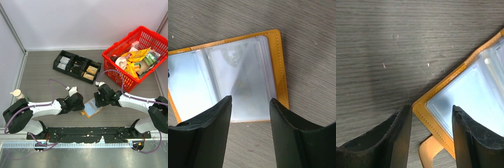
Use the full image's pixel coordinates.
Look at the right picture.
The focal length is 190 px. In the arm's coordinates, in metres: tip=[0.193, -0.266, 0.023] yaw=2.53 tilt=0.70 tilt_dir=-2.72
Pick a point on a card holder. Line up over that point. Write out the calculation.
Card holder: pixel (495, 82)
Going straight down, the gripper lands at: (428, 108)
Error right in the picture ≈ 0.068 m
Error up in the picture ≈ 0.017 m
Picture right, in the arm's axes = (cos(yaw), sin(yaw)) = (cos(2.53), sin(2.53)) = (-0.819, 0.574)
Picture up, in the arm's axes = (-sin(yaw), cos(yaw)) = (-0.574, -0.819)
Move = error right * picture right + error up * picture up = 0.068 * (-0.819, 0.574) + 0.017 * (-0.574, -0.819) = (-0.065, 0.025) m
New position = tip + move = (0.193, -0.266) + (-0.065, 0.025) = (0.128, -0.241) m
Distance to move = sqrt((-0.065)^2 + 0.025^2) = 0.070 m
Lined up before moving (within 0.02 m)? 0.070 >= 0.02, so no
